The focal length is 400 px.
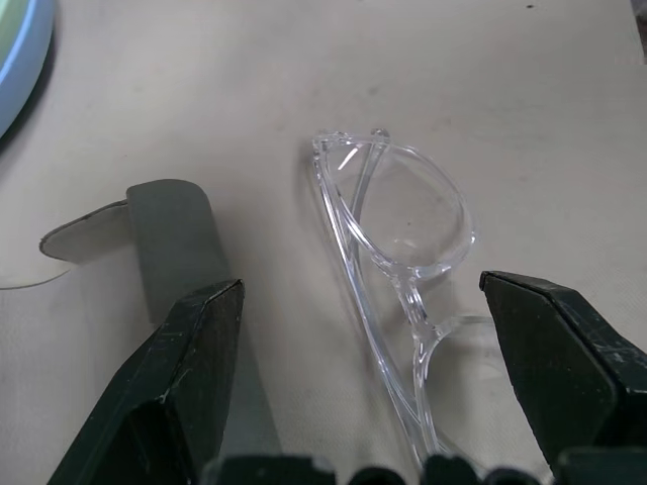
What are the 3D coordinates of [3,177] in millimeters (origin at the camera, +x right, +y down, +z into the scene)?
(-127, -27, 156)

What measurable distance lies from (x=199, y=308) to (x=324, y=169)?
78mm

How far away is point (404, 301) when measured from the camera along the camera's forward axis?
119mm

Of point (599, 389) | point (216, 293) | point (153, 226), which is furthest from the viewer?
point (153, 226)

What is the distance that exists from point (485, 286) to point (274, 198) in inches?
2.93

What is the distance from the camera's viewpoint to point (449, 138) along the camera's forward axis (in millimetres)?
138

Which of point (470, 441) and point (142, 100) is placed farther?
point (142, 100)

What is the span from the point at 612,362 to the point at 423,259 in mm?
65

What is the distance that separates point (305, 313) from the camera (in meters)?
0.121

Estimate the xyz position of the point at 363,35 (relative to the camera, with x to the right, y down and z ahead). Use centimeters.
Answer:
(1.6, -8.3, 15.8)

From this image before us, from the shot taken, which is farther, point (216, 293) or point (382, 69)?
point (382, 69)

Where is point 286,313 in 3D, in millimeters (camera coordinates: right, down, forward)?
(-11, 21, 122)

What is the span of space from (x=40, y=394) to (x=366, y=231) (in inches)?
4.33

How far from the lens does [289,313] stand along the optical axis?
12.2 cm

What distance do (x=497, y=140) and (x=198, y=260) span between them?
4.16 inches

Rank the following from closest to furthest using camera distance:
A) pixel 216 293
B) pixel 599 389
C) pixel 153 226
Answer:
pixel 599 389 → pixel 216 293 → pixel 153 226

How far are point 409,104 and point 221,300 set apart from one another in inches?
4.02

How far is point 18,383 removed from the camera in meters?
0.119

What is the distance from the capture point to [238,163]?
14.6 cm

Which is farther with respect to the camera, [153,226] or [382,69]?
[382,69]

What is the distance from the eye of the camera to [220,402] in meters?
0.078

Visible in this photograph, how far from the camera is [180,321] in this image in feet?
0.237

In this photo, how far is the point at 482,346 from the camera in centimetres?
11.2
